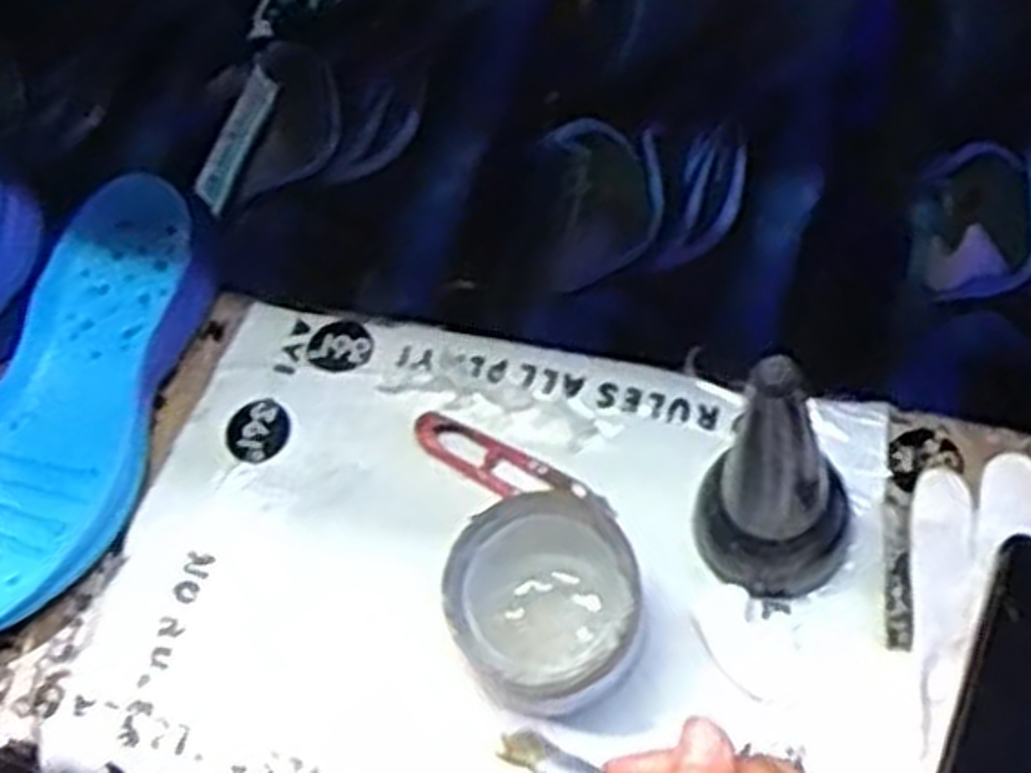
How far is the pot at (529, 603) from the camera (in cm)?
57.6
